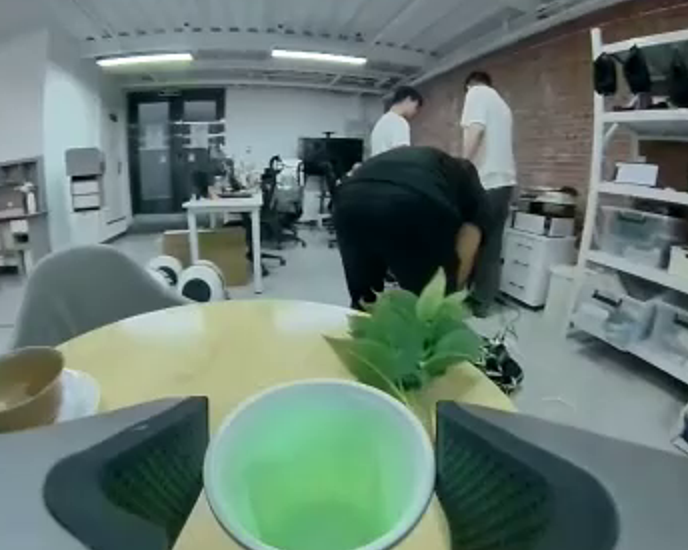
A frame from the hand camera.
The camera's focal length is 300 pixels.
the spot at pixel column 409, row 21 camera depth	2.84 m
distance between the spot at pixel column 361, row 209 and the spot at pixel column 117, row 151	5.30 m
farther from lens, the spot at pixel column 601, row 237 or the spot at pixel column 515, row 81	the spot at pixel column 515, row 81
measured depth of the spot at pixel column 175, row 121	4.44 m
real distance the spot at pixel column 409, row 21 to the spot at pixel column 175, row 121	4.10 m
